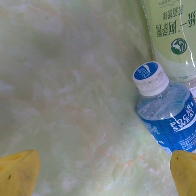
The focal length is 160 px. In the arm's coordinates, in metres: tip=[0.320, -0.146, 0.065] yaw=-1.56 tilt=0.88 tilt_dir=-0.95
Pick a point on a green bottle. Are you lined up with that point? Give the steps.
Green bottle: at (178, 36)
Going straight down, the gripper lands at: (61, 131)
Gap right in the image: about 0.103 m
Gap up in the image: about 0.089 m
Image right, in the arm's axes = (cos(yaw), sin(yaw)) = (cos(-1.56), sin(-1.56)) = (0.011, -1.000)
Image up, in the arm's axes = (-sin(yaw), cos(yaw)) = (1.000, 0.011)
Move = gap right * image right + gap up * image up = 0.103 * (0.011, -1.000) + 0.089 * (1.000, 0.011) = (0.090, -0.102) m
Target = tip + move = (0.320, -0.146) + (0.090, -0.102) = (0.410, -0.248) m
Distance to move = sqrt(0.090^2 + (-0.102)^2) = 0.136 m
Lined up (within 0.02 m)? 0.136 >= 0.02, so no
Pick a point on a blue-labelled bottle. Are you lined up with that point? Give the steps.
Blue-labelled bottle: at (168, 118)
Going straight down, the gripper lands at: (61, 131)
Gap right in the image: about 0.090 m
Gap up in the image: about 0.006 m
Image right, in the arm's axes = (cos(yaw), sin(yaw)) = (cos(-1.56), sin(-1.56)) = (0.011, -1.000)
Image up, in the arm's axes = (-sin(yaw), cos(yaw)) = (1.000, 0.011)
Move = gap right * image right + gap up * image up = 0.090 * (0.011, -1.000) + 0.006 * (1.000, 0.011) = (0.007, -0.090) m
Target = tip + move = (0.320, -0.146) + (0.007, -0.090) = (0.327, -0.236) m
Distance to move = sqrt(0.007^2 + (-0.090)^2) = 0.090 m
Lined up (within 0.02 m)? 0.090 >= 0.02, so no
